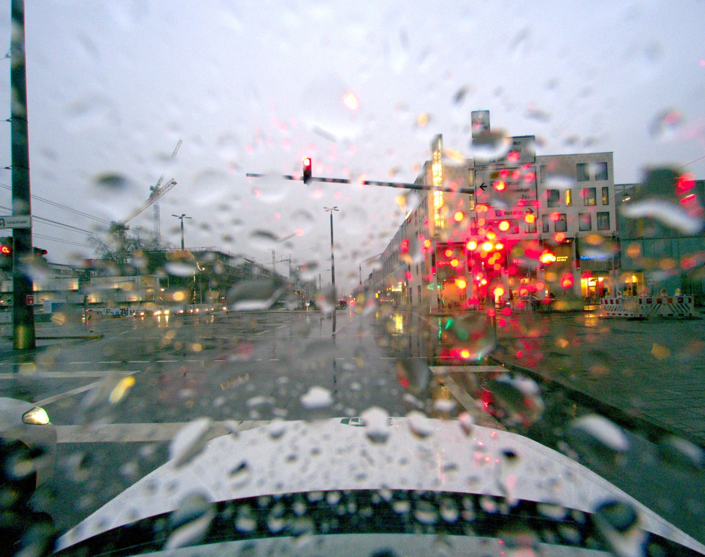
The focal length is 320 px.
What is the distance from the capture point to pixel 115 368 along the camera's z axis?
683 cm

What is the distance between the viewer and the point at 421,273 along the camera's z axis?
51.0 m

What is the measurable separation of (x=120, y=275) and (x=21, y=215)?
85955 millimetres

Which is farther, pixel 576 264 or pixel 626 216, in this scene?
pixel 626 216

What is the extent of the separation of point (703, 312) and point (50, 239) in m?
26.0

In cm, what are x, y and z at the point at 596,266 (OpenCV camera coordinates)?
(3682, -180, 4654)

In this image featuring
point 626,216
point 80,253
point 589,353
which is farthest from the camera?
point 626,216

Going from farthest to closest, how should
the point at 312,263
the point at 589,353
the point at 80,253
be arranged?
the point at 312,263
the point at 80,253
the point at 589,353

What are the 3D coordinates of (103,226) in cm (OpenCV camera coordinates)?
(-885, -181, 1169)

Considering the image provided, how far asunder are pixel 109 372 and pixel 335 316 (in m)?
39.1

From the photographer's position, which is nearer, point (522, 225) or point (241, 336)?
point (241, 336)

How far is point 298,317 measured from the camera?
39510 millimetres

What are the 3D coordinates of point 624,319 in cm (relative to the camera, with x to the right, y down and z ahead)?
(1361, 203, 1520)

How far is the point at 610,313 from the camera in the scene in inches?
638

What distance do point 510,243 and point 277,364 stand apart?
4774 cm

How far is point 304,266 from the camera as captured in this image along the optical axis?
39.8 m

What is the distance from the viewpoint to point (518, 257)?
155 ft

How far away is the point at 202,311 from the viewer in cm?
5011

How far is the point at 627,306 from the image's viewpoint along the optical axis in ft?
49.5

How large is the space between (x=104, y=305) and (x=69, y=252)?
234 feet

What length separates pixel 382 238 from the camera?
5659 cm

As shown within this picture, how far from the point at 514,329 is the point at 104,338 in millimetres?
16812

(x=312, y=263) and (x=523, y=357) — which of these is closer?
(x=523, y=357)
